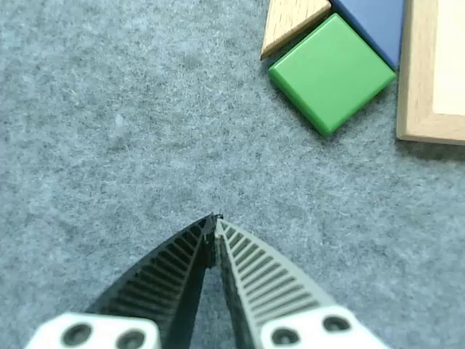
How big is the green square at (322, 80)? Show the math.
Actual span ≈ 3.5 cm
Edge pixels: (296, 105), (364, 42)
Apparent span = sqrt((364 - 296)^2 + (105 - 42)^2) = 93 px
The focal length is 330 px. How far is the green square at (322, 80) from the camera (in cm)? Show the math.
Depth = focal length * actual span / apparent span = 330 * 3.5 / 93 = 12.4 cm
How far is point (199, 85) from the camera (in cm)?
13.9
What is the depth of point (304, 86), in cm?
12.7
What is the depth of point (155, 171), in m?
0.136
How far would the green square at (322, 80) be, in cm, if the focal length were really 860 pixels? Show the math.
Depth = focal length * actual span / apparent span = 860 * 3.5 / 93 = 32.4 cm
